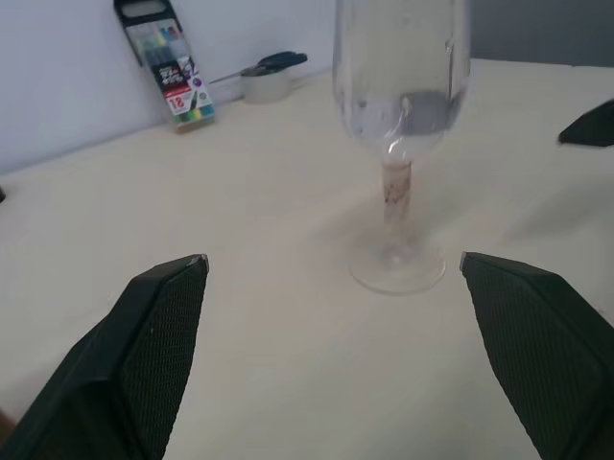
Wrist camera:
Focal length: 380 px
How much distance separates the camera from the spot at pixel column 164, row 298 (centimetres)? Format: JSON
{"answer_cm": 7.4}
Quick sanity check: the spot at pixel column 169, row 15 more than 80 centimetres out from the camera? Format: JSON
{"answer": false}
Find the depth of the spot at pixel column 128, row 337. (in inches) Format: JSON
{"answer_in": 2.4}
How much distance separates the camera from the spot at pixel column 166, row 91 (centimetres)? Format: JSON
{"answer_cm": 55.2}
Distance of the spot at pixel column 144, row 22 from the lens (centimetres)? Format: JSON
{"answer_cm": 55.5}
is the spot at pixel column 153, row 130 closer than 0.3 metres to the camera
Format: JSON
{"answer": false}
